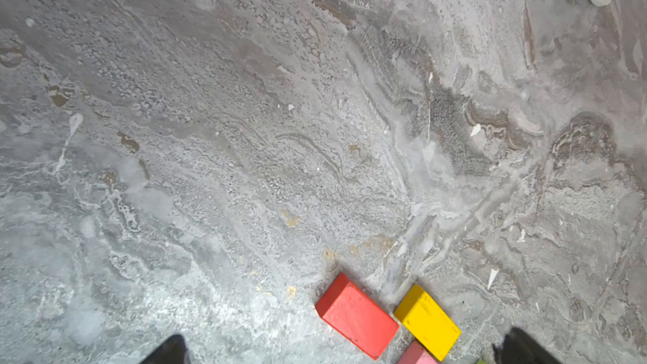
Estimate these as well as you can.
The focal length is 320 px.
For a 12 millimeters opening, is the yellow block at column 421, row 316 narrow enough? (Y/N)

N.

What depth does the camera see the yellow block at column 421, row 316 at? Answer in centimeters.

24.4

